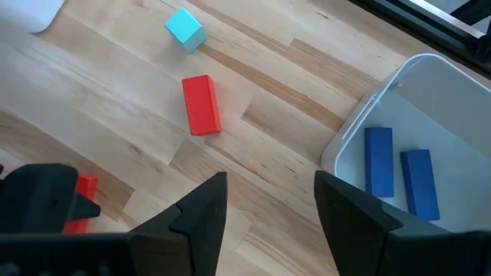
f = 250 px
Query: What lateral direction should the gripper take to retreat from the red block near <201, 103>?
Result: Right.
Query: From the gripper, is the teal block near <186, 28> toward the right or left edge of the image?
Result: Left.
Query: For moving the red block near <201, 103> to the teal block near <186, 28>, state the direction in the image: up or down.
Result: Up.
Query: Does a forward translation of 3.5 in carry the gripper's fingertips past the point level with the teal block near <186, 28>? Write 1 for yes and 0 for no.
Result: 0
Query: Quick check: if the gripper pushes 3 in straight ahead, do the fingertips go beyond the red block near <201, 103>? Write 1 for yes and 0 for no.
Result: 0
